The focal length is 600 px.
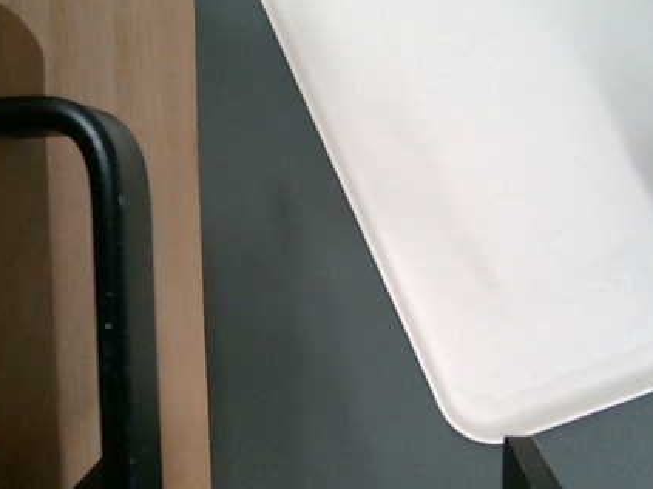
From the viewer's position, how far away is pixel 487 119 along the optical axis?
0.360 m

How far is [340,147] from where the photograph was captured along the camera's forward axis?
38.3cm

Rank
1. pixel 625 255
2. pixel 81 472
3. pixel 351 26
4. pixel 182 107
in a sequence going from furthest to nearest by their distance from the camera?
pixel 351 26 > pixel 625 255 > pixel 182 107 > pixel 81 472

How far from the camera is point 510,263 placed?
363mm

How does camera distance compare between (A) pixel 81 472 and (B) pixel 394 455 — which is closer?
(A) pixel 81 472

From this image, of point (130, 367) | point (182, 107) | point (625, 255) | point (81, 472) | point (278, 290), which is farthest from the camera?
point (278, 290)

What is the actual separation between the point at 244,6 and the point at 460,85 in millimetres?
151

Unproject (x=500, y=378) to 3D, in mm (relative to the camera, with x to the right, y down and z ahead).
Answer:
(110, 84, 368)

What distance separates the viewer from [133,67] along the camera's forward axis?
0.645 ft

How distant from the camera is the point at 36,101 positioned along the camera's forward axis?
12.6cm

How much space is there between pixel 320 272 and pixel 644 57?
23.6cm

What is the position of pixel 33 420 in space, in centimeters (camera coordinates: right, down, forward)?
(-6.6, 4.0, 13.8)

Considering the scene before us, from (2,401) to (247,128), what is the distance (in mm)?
291

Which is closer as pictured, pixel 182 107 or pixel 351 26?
pixel 182 107

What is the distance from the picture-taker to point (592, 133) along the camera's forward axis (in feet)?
1.136

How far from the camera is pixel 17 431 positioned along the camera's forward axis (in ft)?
0.437

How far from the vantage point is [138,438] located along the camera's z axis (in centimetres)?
11.7

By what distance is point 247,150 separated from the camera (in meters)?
0.399

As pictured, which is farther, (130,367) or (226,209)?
(226,209)

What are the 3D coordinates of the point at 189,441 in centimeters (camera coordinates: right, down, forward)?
(-4.7, 6.8, 20.6)

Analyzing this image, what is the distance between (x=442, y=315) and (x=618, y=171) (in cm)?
13.7

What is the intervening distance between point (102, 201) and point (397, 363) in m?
0.294

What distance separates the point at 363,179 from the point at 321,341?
11.0 centimetres
